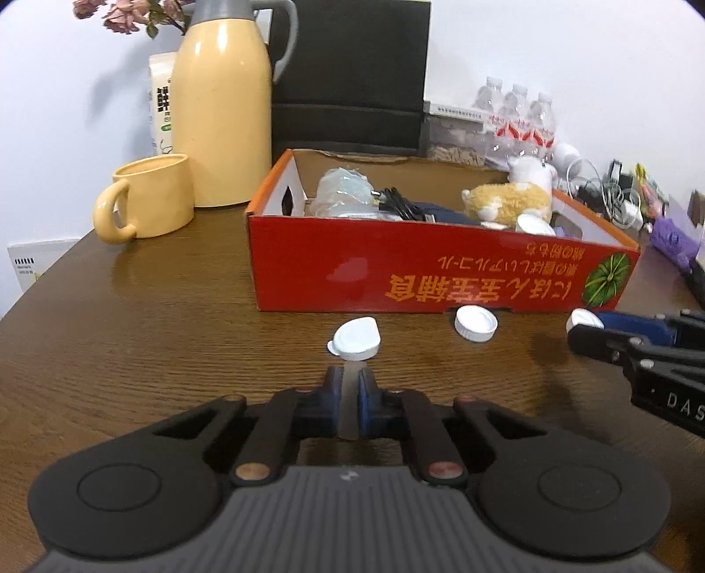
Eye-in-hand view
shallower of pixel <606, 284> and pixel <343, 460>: pixel <343, 460>
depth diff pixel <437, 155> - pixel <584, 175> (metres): -0.127
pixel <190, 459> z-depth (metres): 0.058
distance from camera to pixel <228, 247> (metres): 0.302
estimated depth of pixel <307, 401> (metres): 0.096
